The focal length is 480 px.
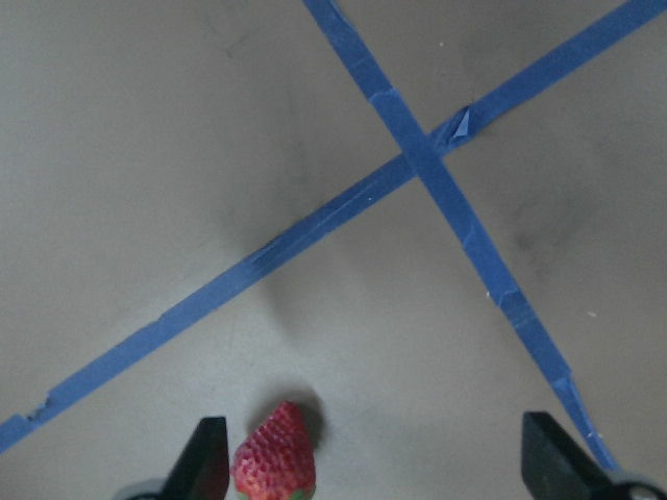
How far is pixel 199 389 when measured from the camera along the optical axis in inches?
7.52

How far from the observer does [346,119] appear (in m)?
0.173

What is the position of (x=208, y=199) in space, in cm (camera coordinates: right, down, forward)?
(-4.7, -1.9, 17.9)

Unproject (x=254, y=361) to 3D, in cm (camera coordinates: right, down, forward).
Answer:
(-3.1, 4.3, 18.8)

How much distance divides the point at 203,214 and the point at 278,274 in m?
0.036

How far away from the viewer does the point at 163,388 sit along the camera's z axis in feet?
0.628

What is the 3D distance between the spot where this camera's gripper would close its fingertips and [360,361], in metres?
0.030

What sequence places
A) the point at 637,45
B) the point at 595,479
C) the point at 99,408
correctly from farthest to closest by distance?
the point at 99,408 > the point at 637,45 > the point at 595,479

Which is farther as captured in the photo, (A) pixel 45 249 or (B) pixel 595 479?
(A) pixel 45 249

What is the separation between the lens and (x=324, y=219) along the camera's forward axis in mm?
179

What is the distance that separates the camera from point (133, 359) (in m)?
0.190

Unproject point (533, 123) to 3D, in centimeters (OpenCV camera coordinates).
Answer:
(7.0, -4.5, 17.1)

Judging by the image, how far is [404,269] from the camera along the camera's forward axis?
0.180 m

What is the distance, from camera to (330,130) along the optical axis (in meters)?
0.174

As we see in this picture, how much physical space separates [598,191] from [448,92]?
6.5 cm

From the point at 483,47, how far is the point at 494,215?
0.192ft

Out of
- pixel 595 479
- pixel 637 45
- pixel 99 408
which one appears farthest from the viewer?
pixel 99 408

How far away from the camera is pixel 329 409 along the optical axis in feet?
0.623

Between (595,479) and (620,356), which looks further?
(620,356)

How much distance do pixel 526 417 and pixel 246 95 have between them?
0.461 feet

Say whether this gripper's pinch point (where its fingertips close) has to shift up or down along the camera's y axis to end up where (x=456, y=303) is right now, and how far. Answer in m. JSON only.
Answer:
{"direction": "up", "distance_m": 0.038}

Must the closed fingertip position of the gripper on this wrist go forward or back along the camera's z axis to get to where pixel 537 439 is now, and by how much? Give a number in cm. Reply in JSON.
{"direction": "back", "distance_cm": 2.6}

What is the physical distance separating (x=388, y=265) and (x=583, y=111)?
0.087 meters

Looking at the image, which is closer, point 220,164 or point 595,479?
point 595,479

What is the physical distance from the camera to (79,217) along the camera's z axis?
7.18 inches

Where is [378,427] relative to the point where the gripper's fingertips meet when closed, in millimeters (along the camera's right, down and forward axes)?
(5, 11, 29)
